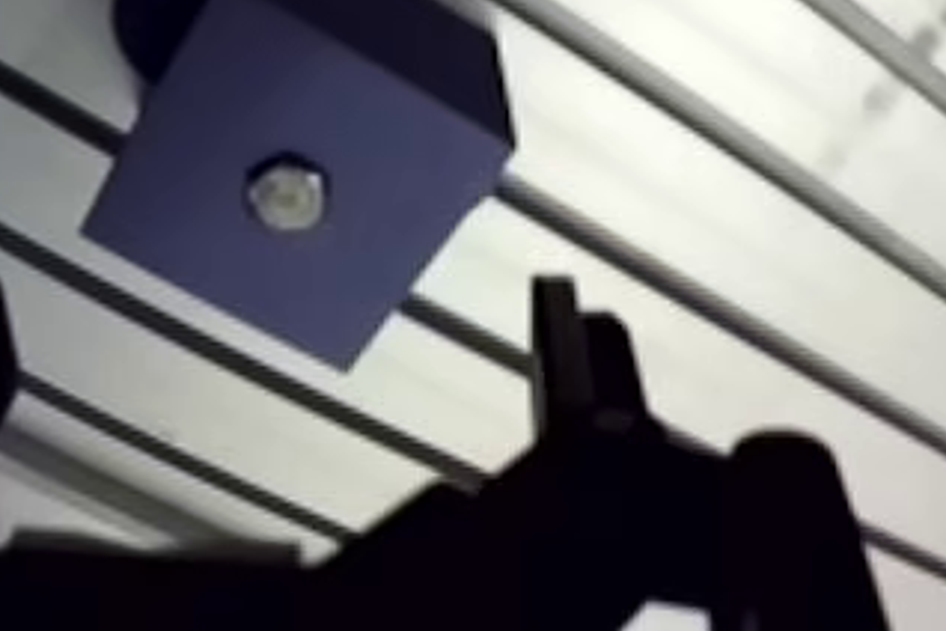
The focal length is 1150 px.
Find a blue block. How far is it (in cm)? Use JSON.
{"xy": [322, 69], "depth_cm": 24.2}
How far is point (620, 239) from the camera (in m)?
0.35
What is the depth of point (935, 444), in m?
0.40
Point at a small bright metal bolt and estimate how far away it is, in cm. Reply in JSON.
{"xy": [287, 183], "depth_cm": 25.3}
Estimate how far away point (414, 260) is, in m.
0.27
